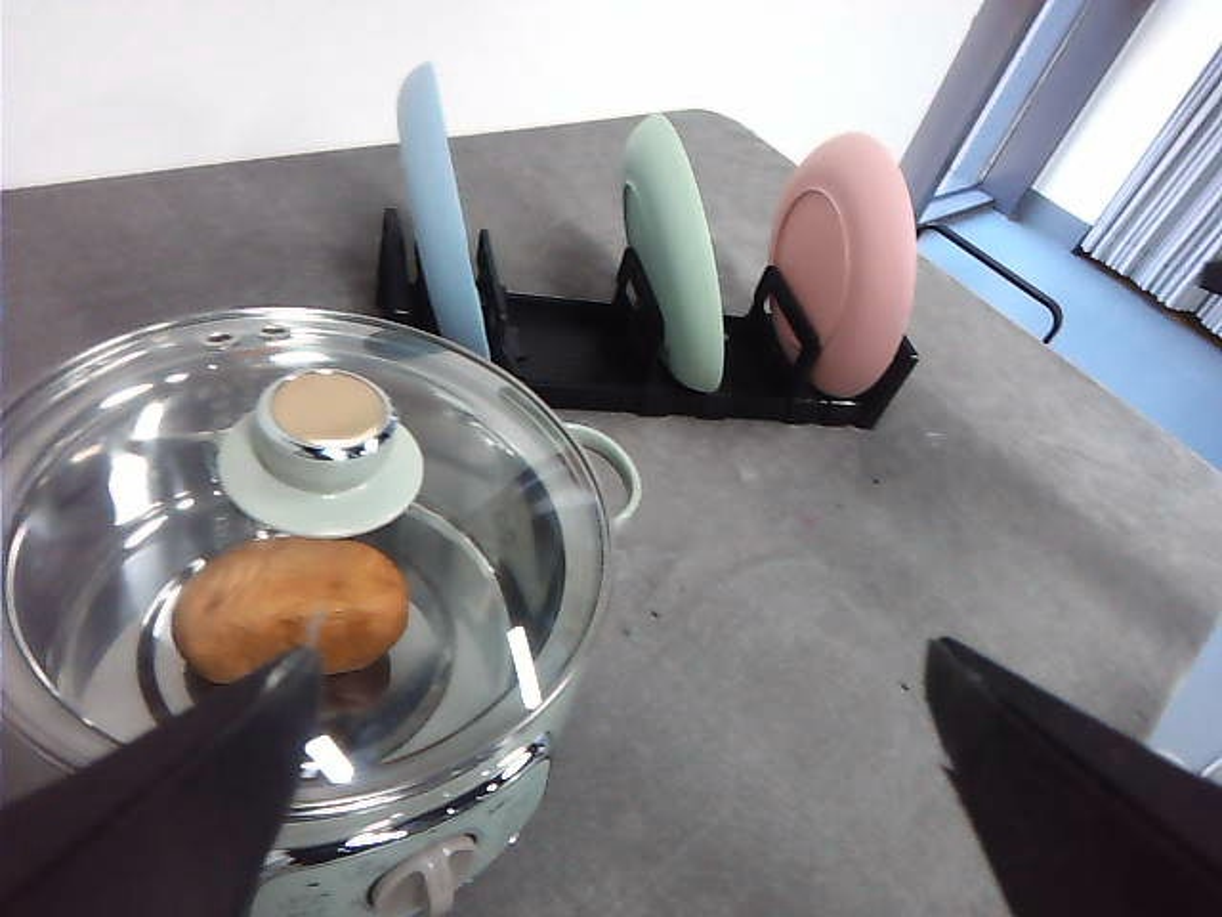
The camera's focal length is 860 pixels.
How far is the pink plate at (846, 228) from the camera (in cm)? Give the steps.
True size ≈ 19.3 cm
Opposite edges: (843, 134), (843, 396)
Size in the image = 396 − 134 = 262 px
Depth = focal length × true size ÷ size in the image = 860 × 19.3 ÷ 262 = 63.4 cm
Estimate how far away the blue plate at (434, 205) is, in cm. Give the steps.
True size ≈ 2.8 cm
Opposite edges: (413, 219), (461, 209)
Size in the image = √((461 − 413)² + (219 − 209)²) = 49 px
Depth = focal length × true size ÷ size in the image = 860 × 2.8 ÷ 49 = 49.1 cm
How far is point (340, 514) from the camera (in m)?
0.305
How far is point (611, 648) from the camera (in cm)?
50.8
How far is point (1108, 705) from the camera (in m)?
0.589
